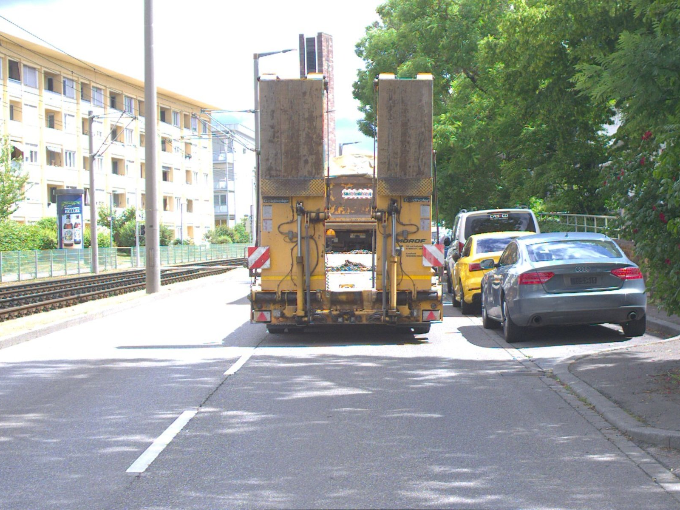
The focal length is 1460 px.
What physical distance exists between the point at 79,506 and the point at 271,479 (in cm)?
133

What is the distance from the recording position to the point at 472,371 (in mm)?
15396

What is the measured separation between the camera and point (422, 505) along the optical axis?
812 cm

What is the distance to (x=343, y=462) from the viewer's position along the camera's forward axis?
9.50 meters

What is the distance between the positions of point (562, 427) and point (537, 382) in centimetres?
320

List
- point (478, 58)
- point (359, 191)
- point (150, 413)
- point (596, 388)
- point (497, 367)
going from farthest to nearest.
point (478, 58) > point (359, 191) > point (497, 367) > point (596, 388) > point (150, 413)

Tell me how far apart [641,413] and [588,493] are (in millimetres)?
3213

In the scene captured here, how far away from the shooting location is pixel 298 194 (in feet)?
60.8

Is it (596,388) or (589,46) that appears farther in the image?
(589,46)

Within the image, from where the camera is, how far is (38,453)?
32.4ft

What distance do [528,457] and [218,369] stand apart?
6.76 metres

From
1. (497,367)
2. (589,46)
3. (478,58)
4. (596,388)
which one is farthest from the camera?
(478,58)

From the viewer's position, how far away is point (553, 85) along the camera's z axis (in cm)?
3782

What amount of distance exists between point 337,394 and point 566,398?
2.12 meters

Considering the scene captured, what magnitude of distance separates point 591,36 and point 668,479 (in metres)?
27.0

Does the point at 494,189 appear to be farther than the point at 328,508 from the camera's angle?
Yes

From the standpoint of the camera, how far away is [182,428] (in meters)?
11.1

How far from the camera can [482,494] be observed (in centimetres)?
843

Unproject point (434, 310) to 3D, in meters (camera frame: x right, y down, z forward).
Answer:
(1.22, 0.71, 18.76)

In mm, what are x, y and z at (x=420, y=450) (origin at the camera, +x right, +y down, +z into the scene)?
(564, 1351, 10123)

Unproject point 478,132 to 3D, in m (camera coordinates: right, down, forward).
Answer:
(3.75, -3.31, 39.47)

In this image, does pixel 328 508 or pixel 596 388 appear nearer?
pixel 328 508

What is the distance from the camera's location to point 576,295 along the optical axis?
59.1 feet
